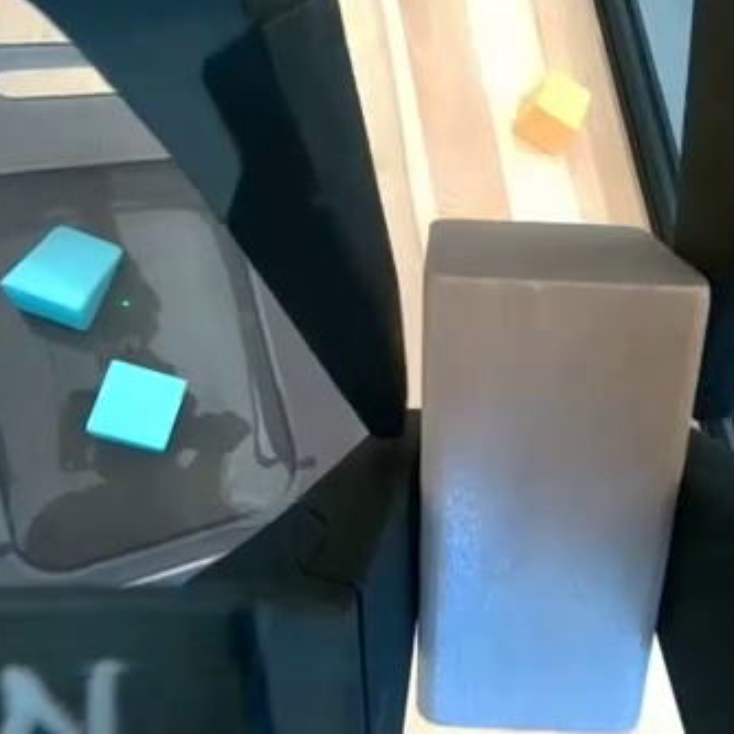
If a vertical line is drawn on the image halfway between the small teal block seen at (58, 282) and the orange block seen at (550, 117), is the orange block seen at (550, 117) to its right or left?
right
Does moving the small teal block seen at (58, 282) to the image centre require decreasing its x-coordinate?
no
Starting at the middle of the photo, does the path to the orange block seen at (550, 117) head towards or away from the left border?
away from
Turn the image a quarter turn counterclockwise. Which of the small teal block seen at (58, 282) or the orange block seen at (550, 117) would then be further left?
the orange block
